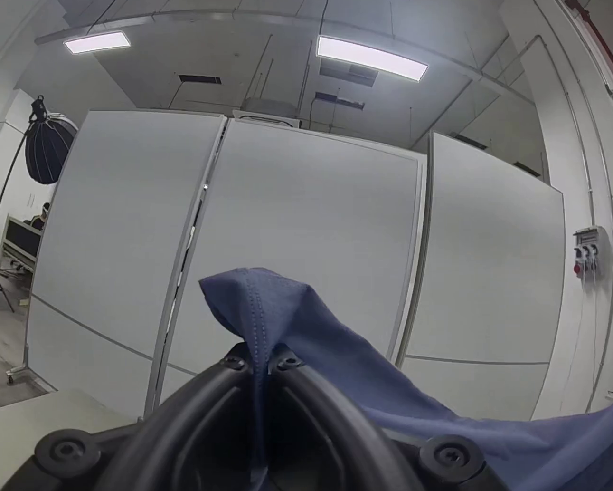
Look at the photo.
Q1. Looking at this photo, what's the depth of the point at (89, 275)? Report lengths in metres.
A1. 1.046 meters

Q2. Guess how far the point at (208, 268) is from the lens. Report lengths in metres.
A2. 1.108 meters

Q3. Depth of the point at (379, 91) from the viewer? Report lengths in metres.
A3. 5.473 meters

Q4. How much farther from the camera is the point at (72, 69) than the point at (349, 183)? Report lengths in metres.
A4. 2.756 meters

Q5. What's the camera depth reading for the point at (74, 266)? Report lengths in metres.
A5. 1.043 meters

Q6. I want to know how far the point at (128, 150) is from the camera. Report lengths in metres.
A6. 1.139 meters

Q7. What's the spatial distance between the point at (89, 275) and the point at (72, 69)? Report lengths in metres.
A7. 7.170 meters

